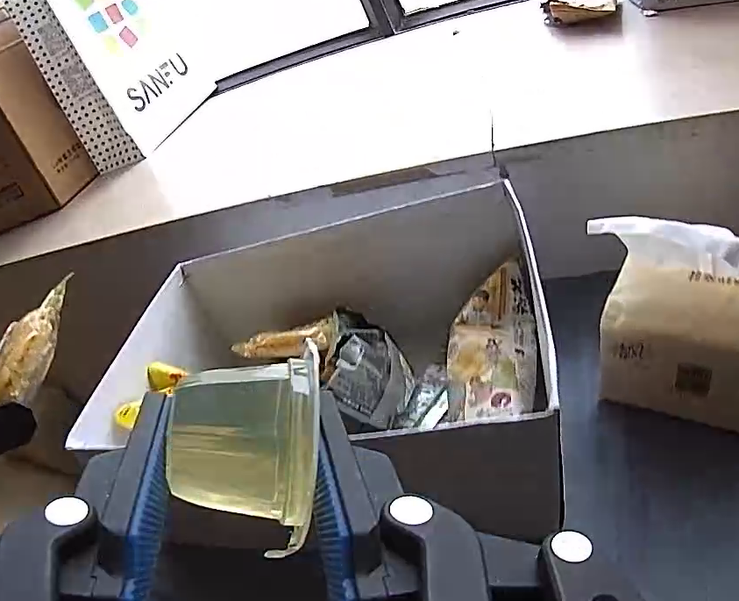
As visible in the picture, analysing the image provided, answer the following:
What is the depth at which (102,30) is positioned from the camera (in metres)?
0.728

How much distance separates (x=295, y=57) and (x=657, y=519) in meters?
0.936

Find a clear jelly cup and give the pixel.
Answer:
(244, 446)

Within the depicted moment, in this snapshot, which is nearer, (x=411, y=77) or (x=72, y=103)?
(x=411, y=77)

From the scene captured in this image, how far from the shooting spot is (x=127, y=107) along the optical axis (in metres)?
0.766

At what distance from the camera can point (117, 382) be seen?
1.160 feet

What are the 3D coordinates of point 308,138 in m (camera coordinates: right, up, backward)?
(-0.063, 0.176, -0.567)

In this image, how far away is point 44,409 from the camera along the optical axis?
789 millimetres

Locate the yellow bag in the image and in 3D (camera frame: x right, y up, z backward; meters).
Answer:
(20,349), at (-0.140, -0.022, -0.185)

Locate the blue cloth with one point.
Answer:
[682,542]

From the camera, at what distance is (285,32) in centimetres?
94.4

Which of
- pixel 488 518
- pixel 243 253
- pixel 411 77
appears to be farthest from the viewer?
pixel 411 77

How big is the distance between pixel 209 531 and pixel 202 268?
222 mm

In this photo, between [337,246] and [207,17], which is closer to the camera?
[337,246]

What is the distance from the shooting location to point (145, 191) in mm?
643

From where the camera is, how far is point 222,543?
342 mm

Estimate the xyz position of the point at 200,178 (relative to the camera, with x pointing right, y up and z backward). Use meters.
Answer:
(-0.193, 0.142, -0.591)

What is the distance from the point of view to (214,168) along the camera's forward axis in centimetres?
60.5

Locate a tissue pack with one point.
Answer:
(699,332)

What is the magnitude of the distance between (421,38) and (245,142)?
339mm

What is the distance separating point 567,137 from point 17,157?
0.779 m
